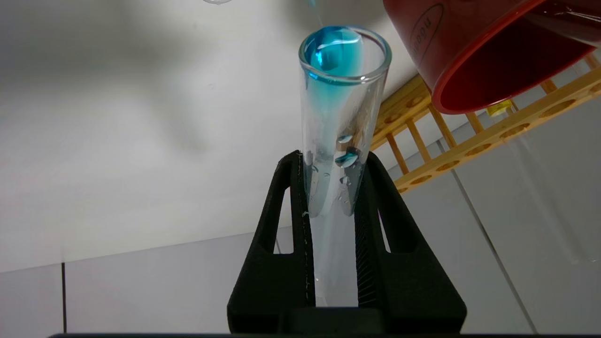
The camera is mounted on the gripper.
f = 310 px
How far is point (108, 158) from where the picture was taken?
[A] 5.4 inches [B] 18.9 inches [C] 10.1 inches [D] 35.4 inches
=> [C] 10.1 inches
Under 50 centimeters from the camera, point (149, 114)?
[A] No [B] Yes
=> [B] Yes
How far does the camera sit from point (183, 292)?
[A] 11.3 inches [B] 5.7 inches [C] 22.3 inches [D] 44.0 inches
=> [C] 22.3 inches
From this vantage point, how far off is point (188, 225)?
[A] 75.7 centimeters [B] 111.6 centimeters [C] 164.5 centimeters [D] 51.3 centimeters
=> [D] 51.3 centimeters
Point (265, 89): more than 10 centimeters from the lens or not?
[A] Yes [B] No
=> [A] Yes
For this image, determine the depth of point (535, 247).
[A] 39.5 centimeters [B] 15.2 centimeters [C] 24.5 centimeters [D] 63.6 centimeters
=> [A] 39.5 centimeters
